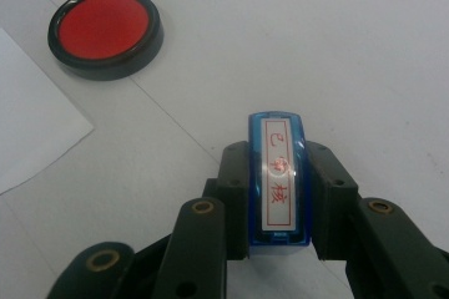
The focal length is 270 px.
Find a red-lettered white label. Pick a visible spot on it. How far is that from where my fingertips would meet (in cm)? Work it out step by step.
Where the fingertips would meet: at (271, 164), depth: about 11.2 cm
Red-lettered white label: at (278, 203), depth: about 8.5 cm
Forward = object depth - fingertip depth = 8.5 - 11.2 = -2.7 cm
Right of the fingertips: about 0.0 cm
Down from the fingertips: about 1.1 cm
Distance = sqrt(forward^2 + right^2 + down^2) = sqrt((-2.7)^2 + 0.0^2 + 1.1^2) = 2.9 cm
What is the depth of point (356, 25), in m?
0.190
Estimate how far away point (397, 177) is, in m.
0.147
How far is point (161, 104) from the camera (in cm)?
16.2
